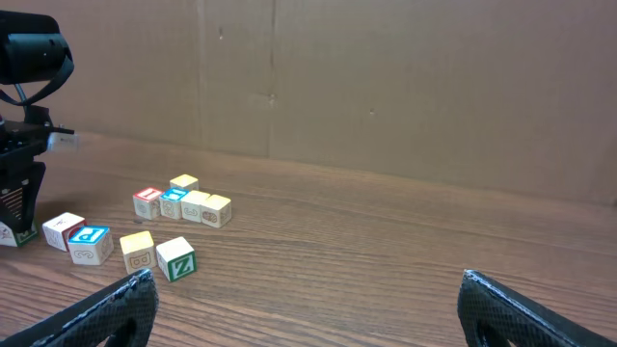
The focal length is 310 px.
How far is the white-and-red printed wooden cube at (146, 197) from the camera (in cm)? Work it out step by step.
Real size: about 4.2 cm
Edges: (145, 218), (148, 187)
Apparent size = sqrt((148 - 145)^2 + (218 - 187)^2) = 31 px
Distance = focal length * real size / apparent size = 310 * 4.2 / 31 = 42.0 cm
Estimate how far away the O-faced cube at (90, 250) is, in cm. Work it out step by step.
Real size: about 4.2 cm
Edges: (90, 226), (90, 264)
Apparent size = 264 - 226 = 38 px
Distance = focal length * real size / apparent size = 310 * 4.2 / 38 = 34.3 cm
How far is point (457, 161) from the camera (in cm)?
58.9
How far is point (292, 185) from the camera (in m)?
0.551
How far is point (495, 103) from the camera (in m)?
0.536
